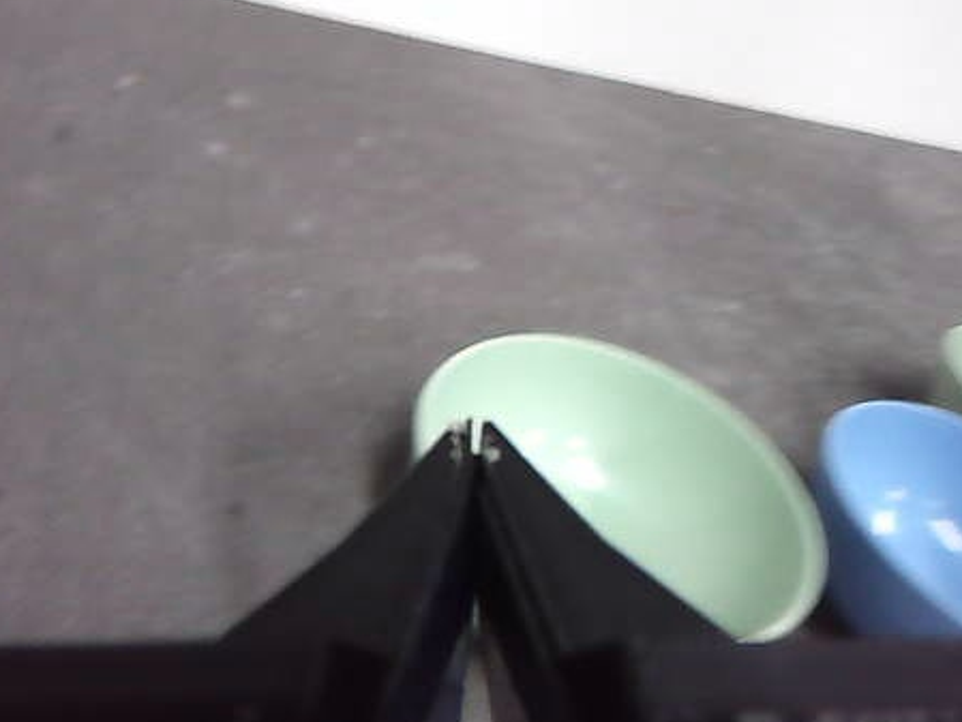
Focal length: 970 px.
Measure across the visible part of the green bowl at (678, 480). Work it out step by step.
True size: about 13.8 cm
Edge pixels: (452, 358), (824, 571)
Size in pixels = sqrt((824 - 452)^2 + (571 - 358)^2) = 429 px
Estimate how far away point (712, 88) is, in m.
0.918
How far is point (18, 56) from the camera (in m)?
0.555
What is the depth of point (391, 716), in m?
0.076
